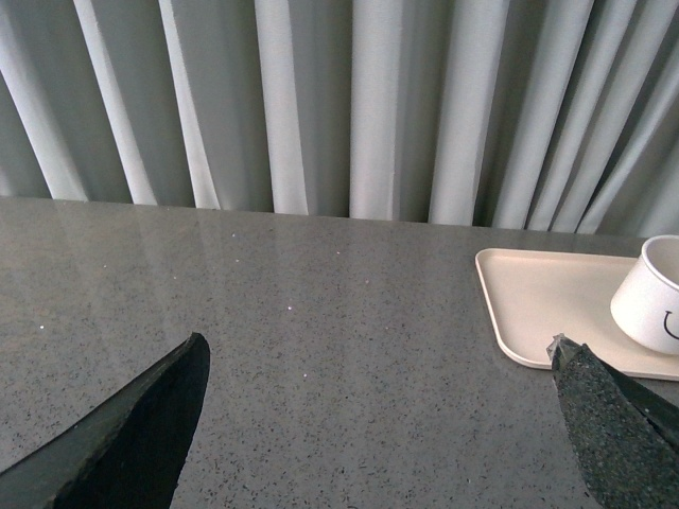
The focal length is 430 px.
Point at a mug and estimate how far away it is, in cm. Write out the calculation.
Position in the image: (644, 304)
Edges: (644, 243), (644, 346)
Size in pixels = 346 - 243 = 103 px
Physical size ≈ 10.0 cm
Depth = focal length × physical size / size in pixels = 430 × 10.0 / 103 = 41.7 cm
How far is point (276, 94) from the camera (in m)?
0.591
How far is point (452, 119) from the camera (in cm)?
59.2
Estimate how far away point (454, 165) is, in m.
0.630
